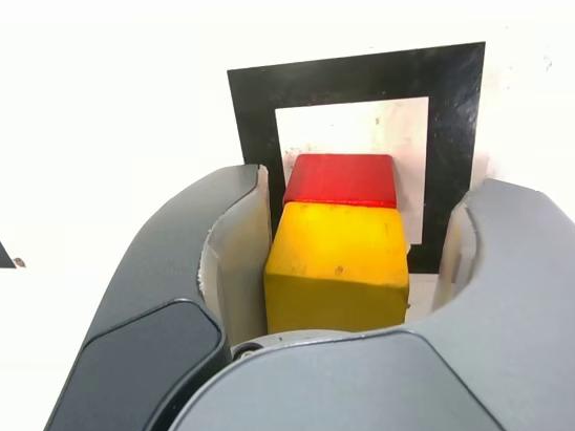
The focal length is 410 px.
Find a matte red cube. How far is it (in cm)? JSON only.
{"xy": [327, 178], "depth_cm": 15.5}
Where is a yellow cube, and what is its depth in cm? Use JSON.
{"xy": [335, 271], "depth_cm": 11.5}
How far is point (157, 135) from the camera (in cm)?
19.1
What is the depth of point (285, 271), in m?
0.12
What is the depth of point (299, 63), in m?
0.16
